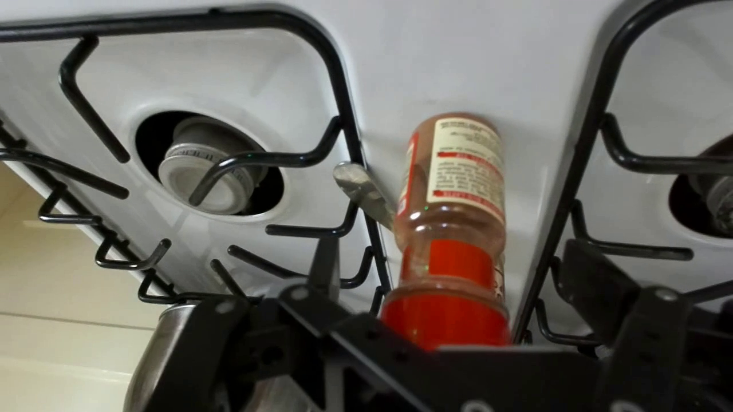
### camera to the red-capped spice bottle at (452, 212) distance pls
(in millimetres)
In camera coordinates, the red-capped spice bottle at (452, 212) has a depth of 152 millimetres.

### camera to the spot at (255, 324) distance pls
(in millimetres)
In camera coordinates, the spot at (255, 324) has a depth of 110 millimetres.

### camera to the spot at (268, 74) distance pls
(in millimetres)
In camera coordinates, the spot at (268, 74) has a depth of 208 millimetres.

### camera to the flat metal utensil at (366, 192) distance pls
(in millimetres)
In camera coordinates, the flat metal utensil at (366, 192) has a depth of 233 millimetres.

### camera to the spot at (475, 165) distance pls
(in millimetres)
In camera coordinates, the spot at (475, 165) has a depth of 166 millimetres.

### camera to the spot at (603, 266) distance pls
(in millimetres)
In camera coordinates, the spot at (603, 266) has a depth of 132 millimetres.

